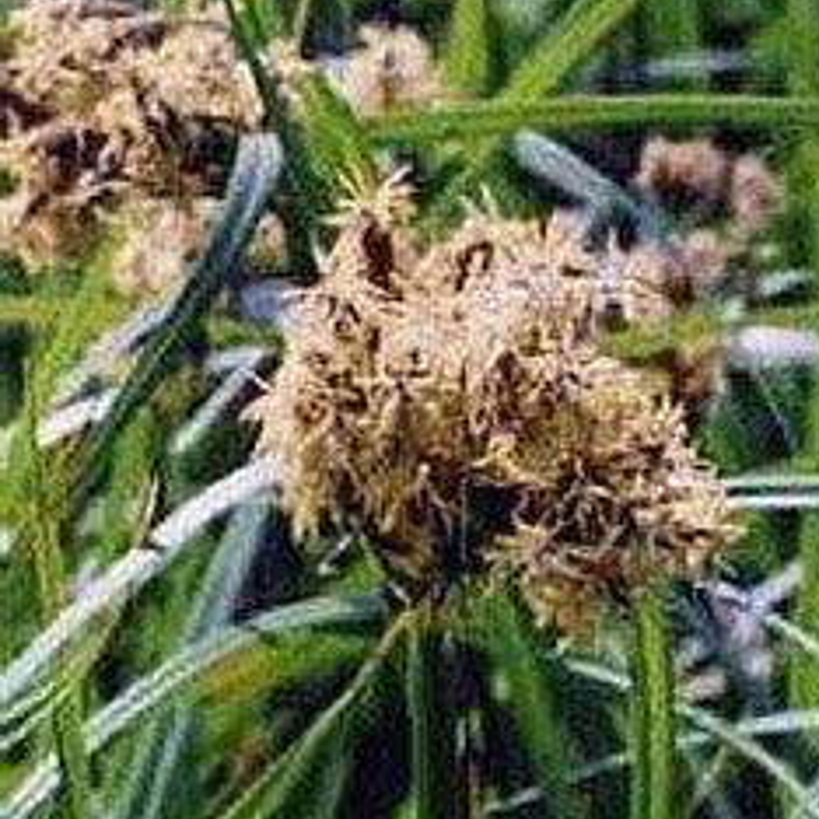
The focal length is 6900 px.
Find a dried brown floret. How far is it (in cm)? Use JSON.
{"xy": [484, 418], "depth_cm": 66.7}
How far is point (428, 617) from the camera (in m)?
0.674
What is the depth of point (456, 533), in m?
0.669
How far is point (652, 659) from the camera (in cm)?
75.4
